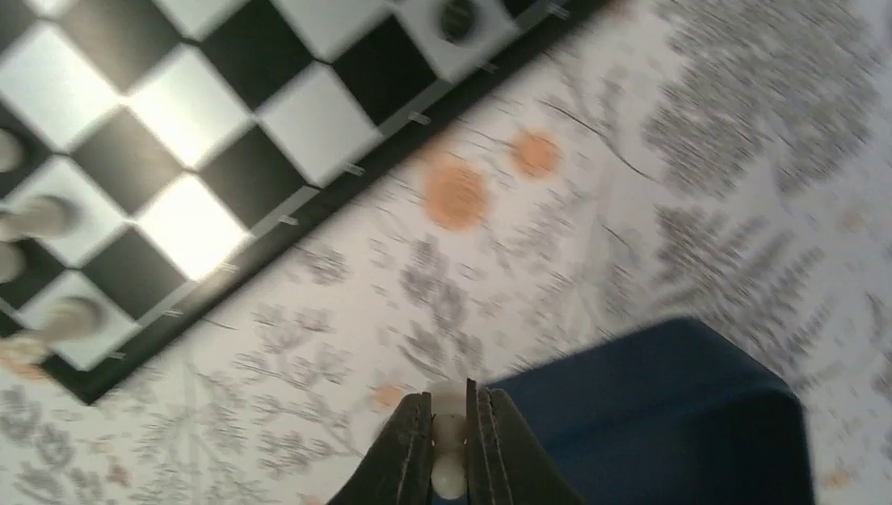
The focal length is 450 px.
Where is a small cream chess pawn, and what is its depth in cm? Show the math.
Location: (44, 218)
Endpoints: (34, 197), (38, 237)
Size in pixels = sqrt((38 - 34)**2 + (237 - 197)**2) = 40 px
Actual size ~ 1.5 cm
Depth = focal length * actual size / size in pixels = 450 * 1.5 / 40 = 16.9 cm
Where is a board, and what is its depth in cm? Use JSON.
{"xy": [208, 116], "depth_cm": 16.5}
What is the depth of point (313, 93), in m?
0.165
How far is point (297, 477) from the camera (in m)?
0.234
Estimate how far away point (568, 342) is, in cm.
22.3
